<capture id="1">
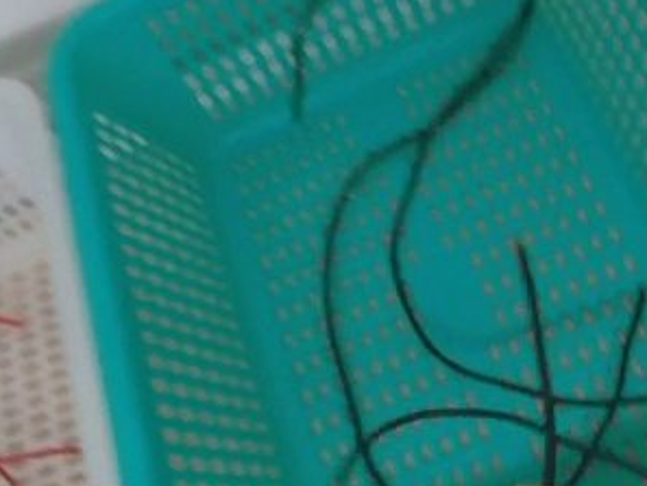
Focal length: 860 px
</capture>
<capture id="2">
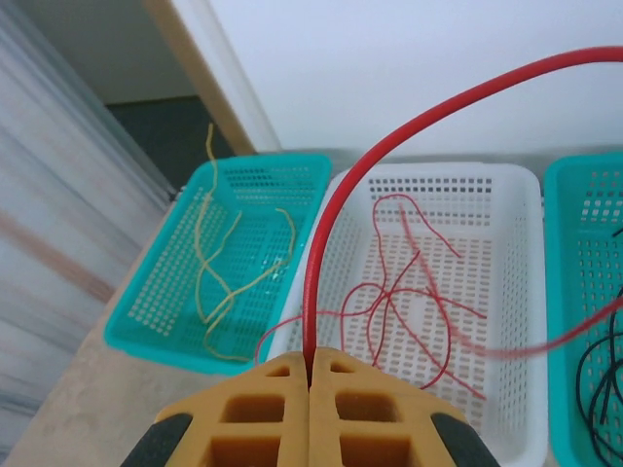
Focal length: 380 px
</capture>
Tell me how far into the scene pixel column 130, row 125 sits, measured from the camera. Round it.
approx. 293 centimeters

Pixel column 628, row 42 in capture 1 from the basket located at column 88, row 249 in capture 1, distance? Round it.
approx. 24 centimeters

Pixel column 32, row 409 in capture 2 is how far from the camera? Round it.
approx. 67 centimeters

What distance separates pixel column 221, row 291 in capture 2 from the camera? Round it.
approx. 63 centimeters

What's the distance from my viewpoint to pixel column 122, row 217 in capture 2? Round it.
approx. 80 centimeters

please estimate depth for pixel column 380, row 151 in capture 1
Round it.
approx. 45 centimeters

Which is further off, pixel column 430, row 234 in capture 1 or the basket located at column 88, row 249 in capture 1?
pixel column 430, row 234 in capture 1

